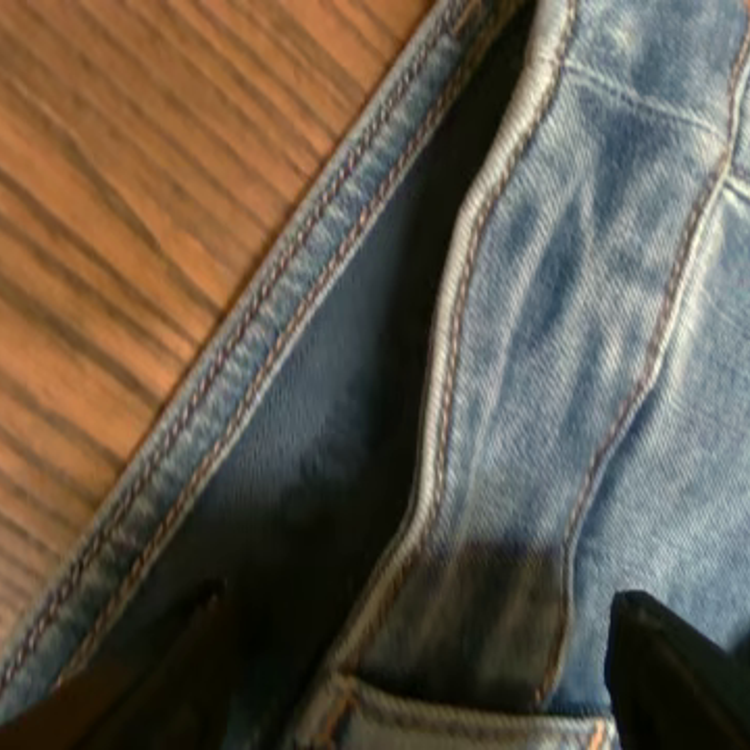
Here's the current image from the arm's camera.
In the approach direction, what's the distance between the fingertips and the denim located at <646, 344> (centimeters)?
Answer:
2.8
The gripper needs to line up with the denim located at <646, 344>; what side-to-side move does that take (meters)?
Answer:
right 0.035
